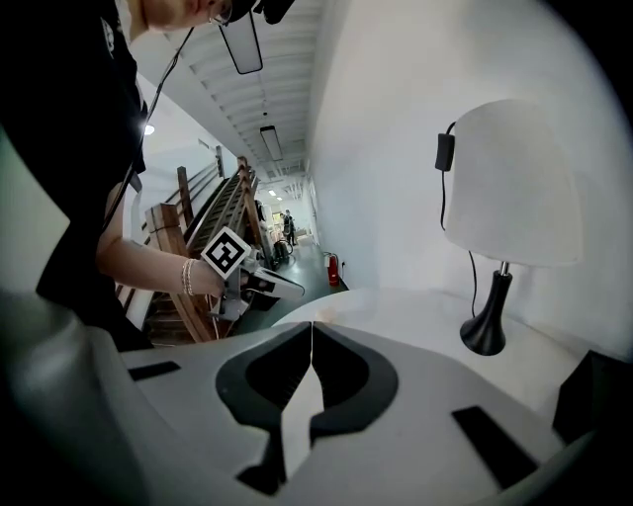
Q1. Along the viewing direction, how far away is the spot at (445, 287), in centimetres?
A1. 37.7 centimetres

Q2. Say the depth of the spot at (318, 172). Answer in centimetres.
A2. 203.9 centimetres

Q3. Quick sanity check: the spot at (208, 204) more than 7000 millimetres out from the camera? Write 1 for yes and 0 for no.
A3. 0

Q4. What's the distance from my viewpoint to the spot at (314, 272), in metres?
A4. 2.788 metres

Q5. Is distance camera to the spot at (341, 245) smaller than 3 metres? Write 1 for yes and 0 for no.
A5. 1

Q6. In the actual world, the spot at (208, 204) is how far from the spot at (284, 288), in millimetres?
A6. 3745 millimetres

